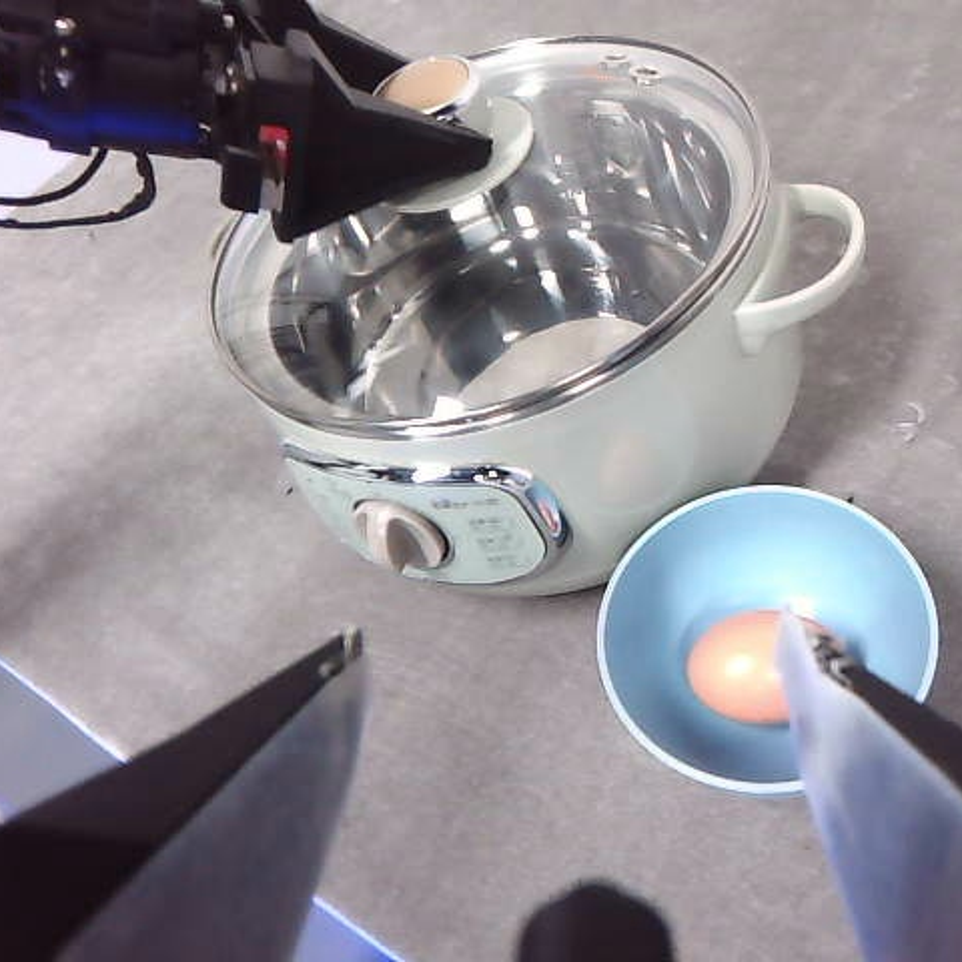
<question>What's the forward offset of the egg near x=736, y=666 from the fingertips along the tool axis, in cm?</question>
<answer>17.4 cm</answer>
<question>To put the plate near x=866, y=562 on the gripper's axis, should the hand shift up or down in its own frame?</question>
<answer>down</answer>
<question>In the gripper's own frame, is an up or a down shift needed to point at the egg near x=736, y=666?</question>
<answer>down</answer>
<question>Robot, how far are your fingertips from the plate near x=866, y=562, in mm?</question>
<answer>241 mm</answer>
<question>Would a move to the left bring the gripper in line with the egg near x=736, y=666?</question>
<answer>no</answer>
